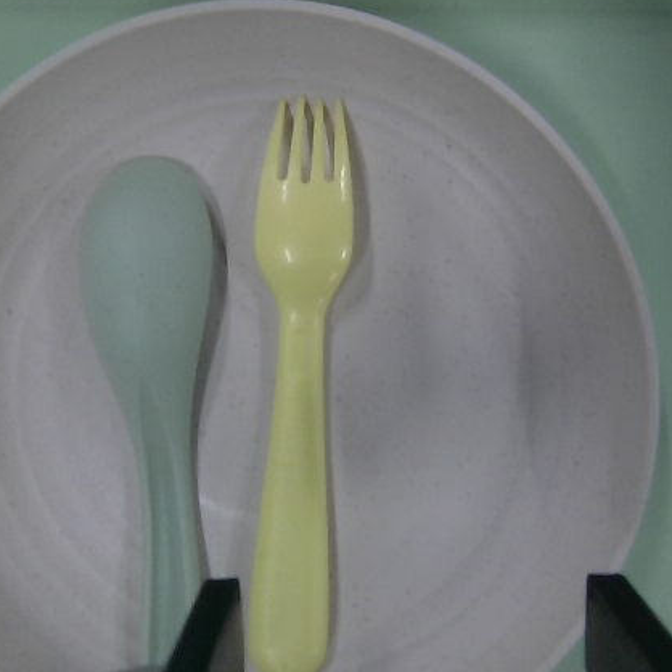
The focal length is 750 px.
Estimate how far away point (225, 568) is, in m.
0.217
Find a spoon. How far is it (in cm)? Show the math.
Location: (147, 232)
Edges: (147, 156), (147, 655)
Size in the image = 655 − 156 = 499 px
Actual size ≈ 14.2 cm
Distance = focal length × actual size / size in the image = 750 × 14.2 / 499 = 21.3 cm
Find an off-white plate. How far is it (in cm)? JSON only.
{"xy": [492, 357], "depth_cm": 21.3}
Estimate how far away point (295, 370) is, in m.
0.212
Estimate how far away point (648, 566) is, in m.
0.219
